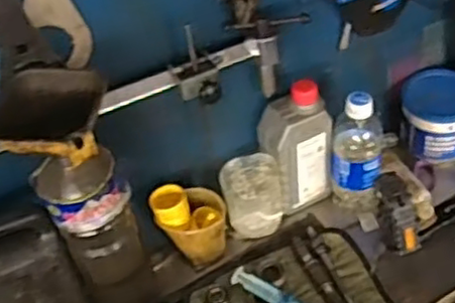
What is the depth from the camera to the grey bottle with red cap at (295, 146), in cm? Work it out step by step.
Opposite edges: (281, 97), (322, 200)
Real span across the line of sight ≈ 14.0 cm
Span in the image = sqrt((322 - 281)^2 + (200 - 97)^2) = 111 px
Focal length ≈ 680 px
Distance from the camera = focal length * real span / span in the image = 680 * 14.0 / 111 = 85.8 cm
